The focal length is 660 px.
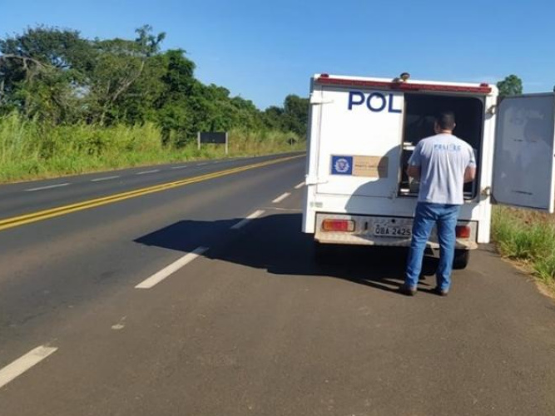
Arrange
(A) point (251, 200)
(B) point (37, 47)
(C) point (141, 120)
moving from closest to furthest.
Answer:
(A) point (251, 200) → (C) point (141, 120) → (B) point (37, 47)

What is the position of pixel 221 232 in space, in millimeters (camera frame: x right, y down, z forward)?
(-936, 413, 11170)

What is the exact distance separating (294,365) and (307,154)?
3.29 m

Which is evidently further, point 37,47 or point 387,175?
point 37,47

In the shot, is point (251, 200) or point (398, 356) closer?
point (398, 356)

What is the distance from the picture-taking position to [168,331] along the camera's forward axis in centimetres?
563

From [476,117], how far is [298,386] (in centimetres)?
589

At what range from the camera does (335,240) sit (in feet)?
25.0

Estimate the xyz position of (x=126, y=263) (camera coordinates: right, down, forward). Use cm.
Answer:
(-191, 70, 848)

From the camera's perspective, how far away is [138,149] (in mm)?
40371

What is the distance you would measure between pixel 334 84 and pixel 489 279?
119 inches

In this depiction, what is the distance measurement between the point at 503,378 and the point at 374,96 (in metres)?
3.75

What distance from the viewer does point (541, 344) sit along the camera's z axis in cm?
547

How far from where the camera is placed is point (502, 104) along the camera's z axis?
7.39 m

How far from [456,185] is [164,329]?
3.34m

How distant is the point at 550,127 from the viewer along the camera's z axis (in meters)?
6.85

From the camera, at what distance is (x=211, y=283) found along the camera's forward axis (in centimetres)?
745

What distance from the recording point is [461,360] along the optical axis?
5.00 metres

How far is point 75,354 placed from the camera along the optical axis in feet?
16.5

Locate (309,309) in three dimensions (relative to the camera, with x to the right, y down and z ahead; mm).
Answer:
(315, 980, 6425)

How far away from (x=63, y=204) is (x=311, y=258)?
7.76m

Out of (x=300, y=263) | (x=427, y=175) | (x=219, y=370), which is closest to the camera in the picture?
(x=219, y=370)

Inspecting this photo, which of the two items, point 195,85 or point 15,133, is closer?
point 15,133
